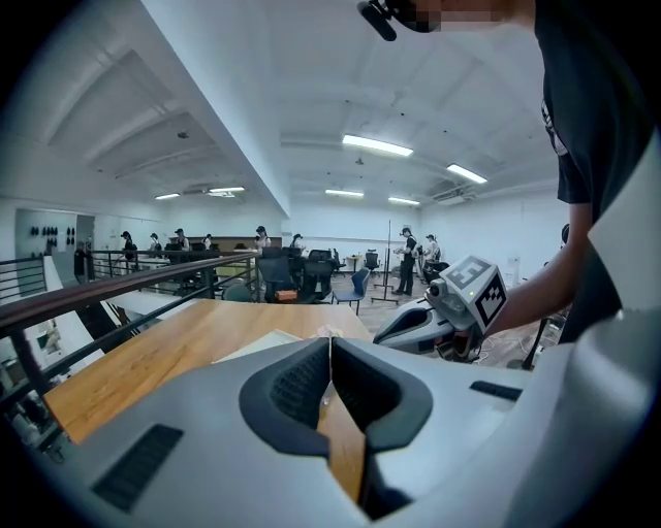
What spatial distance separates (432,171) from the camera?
3.885 m

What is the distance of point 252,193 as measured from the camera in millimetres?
5609

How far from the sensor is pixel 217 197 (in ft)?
17.643

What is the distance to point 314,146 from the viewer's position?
10.893 ft

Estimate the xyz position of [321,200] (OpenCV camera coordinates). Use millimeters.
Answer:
(-385, -2478, 5954)

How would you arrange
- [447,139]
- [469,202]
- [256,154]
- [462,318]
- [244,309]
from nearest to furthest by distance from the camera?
1. [462,318]
2. [244,309]
3. [256,154]
4. [447,139]
5. [469,202]

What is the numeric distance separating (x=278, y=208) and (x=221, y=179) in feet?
9.234

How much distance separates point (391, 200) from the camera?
620.6cm

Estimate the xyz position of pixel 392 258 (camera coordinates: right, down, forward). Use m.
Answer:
(2.527, -0.179, 6.160)

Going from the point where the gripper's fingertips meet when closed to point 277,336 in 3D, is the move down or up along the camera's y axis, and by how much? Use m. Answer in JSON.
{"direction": "down", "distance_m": 0.206}

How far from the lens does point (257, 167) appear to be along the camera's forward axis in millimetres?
2056

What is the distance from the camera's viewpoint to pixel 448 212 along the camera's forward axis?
17.246 ft

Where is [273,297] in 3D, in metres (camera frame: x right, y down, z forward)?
(-0.770, 0.463, 1.970)

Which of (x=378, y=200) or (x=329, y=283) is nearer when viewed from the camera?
(x=329, y=283)

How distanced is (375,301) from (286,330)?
3.181 meters

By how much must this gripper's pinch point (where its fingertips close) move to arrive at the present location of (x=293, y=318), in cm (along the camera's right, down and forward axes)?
(-21.9, 26.0, 72.9)

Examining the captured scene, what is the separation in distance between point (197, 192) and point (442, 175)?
8.464 metres

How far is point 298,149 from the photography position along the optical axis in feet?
11.224

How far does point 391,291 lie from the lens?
434.6 centimetres

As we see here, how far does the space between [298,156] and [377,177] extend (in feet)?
8.985

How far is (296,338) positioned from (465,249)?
255.77 inches

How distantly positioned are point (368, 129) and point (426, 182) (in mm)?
3245

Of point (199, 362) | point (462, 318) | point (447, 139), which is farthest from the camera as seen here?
point (447, 139)

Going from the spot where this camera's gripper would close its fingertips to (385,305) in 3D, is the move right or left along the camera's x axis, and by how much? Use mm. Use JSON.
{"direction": "right", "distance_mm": 1206}

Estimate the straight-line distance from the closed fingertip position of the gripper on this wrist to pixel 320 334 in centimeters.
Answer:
50.8

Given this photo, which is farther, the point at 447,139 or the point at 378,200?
the point at 378,200

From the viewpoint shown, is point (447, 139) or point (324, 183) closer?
point (447, 139)
